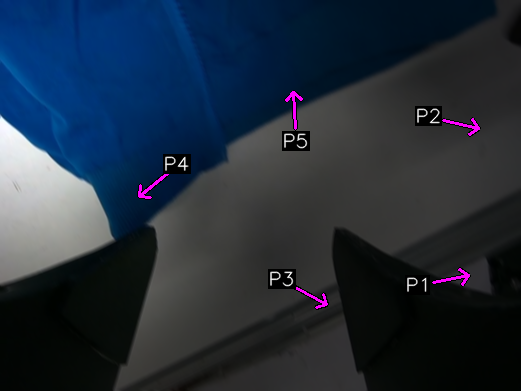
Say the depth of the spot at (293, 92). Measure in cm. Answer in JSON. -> {"estimate_cm": 21.2}
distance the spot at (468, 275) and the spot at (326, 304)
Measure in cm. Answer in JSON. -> {"estimate_cm": 14.9}
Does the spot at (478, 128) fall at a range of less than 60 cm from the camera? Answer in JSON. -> {"estimate": true}
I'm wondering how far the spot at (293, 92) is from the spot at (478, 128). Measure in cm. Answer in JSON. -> {"estimate_cm": 16.7}
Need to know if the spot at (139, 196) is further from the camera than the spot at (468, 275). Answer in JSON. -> {"estimate": false}
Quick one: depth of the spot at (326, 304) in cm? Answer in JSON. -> {"estimate_cm": 30.4}
